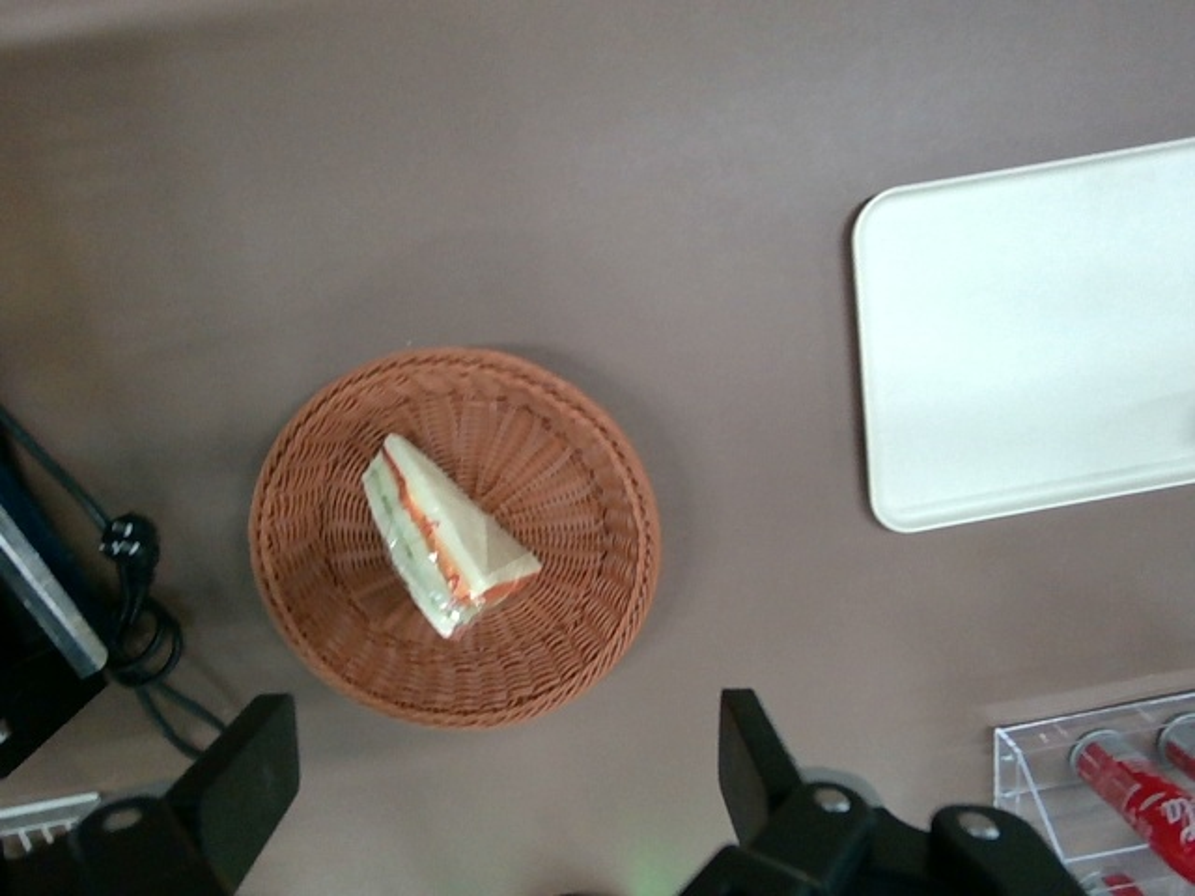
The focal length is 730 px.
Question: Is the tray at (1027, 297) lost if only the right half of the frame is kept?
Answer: No

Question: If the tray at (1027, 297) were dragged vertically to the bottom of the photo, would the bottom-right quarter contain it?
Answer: Yes

